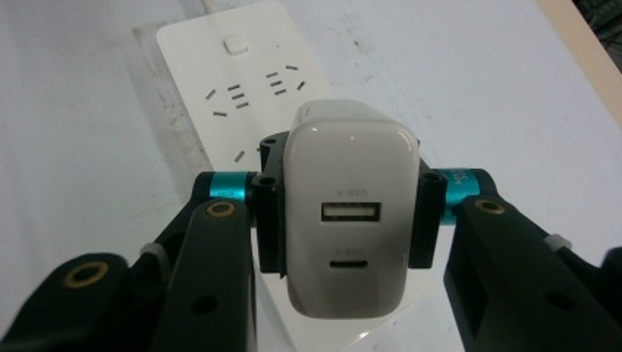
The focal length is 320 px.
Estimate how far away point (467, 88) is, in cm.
26.8
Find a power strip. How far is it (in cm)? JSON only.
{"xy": [245, 71], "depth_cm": 19.7}
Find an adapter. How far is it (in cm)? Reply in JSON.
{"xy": [351, 160], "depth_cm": 7.9}
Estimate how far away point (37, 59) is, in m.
0.203
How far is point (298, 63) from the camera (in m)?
0.206
